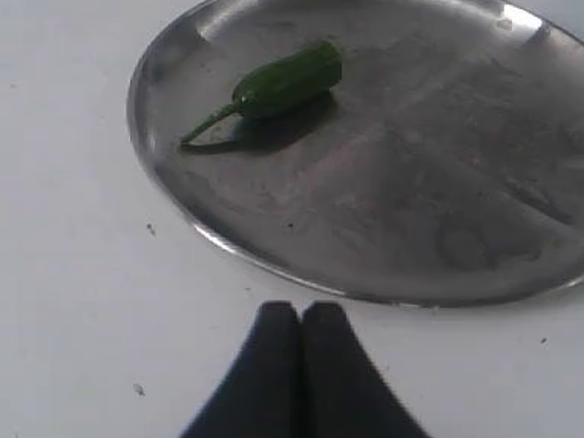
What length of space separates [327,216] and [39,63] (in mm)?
185

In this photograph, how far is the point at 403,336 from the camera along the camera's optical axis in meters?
0.28

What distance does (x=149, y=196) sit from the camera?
32.8cm

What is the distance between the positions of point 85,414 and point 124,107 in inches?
6.73

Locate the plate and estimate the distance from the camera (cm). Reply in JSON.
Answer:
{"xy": [492, 207], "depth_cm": 33.5}

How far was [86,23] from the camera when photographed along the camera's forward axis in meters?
0.43

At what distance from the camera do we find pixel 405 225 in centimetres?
32.3

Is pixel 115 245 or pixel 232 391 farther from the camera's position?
pixel 115 245

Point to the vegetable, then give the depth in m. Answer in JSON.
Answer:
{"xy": [290, 77], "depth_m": 0.361}

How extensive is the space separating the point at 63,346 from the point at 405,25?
27.9 cm

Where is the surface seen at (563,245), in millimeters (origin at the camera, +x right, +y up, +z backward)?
(114, -11, -320)

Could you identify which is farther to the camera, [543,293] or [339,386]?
[543,293]

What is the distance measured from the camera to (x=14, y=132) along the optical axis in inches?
13.92

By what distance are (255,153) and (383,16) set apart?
152mm

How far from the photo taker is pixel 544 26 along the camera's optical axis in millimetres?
428

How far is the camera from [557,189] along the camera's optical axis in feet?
1.14

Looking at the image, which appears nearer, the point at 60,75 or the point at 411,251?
the point at 411,251

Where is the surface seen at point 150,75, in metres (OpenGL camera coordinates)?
(-0.071, 0.072, -0.376)

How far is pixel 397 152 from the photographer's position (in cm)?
35.9
